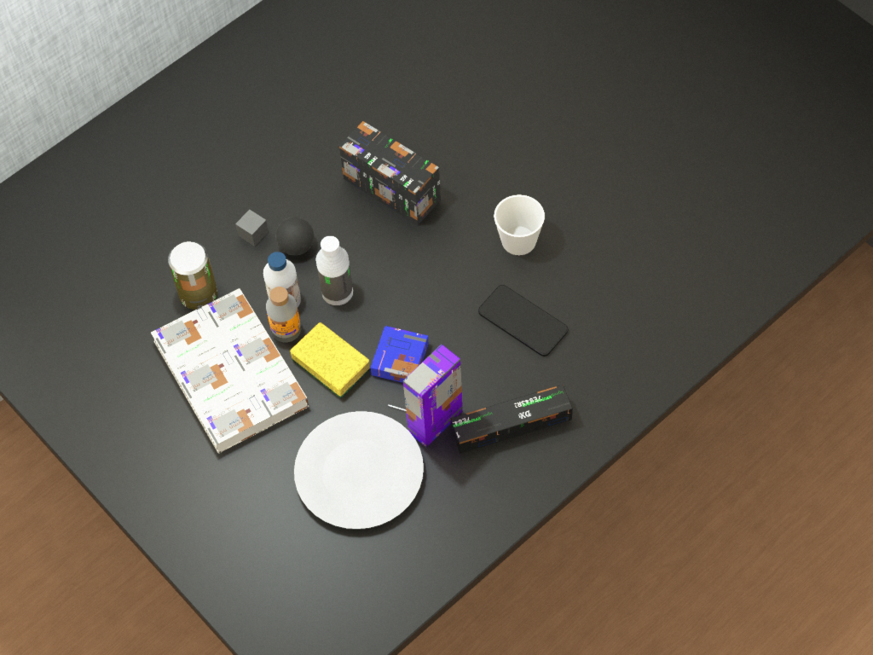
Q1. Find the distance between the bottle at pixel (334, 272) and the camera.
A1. It's 2.88 meters away.

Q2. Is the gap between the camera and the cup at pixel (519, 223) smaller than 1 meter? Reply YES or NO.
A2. NO

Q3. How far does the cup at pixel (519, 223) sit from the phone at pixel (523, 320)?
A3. Estimated: 0.19 meters.

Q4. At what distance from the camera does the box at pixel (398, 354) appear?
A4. It's 2.89 meters away.

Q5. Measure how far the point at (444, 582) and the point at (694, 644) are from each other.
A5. About 0.76 meters.

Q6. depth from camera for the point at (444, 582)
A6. Maybe 2.72 meters.

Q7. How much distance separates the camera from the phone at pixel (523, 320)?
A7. It's roughly 2.94 meters from the lens.

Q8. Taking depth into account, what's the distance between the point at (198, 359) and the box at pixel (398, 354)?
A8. 0.33 meters

